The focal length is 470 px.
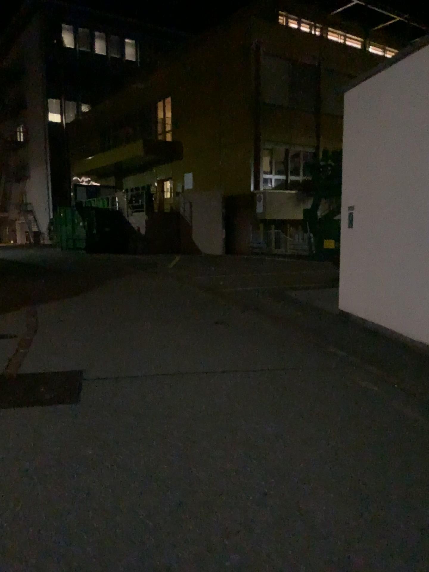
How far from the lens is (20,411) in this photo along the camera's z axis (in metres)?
3.54

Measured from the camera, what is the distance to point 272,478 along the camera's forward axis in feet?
8.84

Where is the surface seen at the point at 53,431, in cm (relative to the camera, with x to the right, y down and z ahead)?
(-109, 103, 321)

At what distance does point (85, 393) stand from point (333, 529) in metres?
2.31

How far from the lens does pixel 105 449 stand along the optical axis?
117 inches

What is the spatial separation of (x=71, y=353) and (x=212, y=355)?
1473mm

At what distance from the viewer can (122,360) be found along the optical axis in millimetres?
4723

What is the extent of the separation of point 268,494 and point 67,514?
104cm

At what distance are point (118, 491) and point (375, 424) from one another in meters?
1.94

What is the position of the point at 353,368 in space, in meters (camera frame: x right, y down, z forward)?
(1.38, 0.88, 4.65)

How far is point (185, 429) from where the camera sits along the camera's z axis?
10.8 feet

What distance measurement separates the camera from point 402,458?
9.80ft

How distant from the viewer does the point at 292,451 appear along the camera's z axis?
3.02m

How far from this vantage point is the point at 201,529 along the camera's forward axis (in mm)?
2242

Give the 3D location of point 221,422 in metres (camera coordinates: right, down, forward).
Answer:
(0.06, 1.03, 3.42)

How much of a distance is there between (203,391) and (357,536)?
194 cm

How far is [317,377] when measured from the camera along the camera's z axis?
439 cm
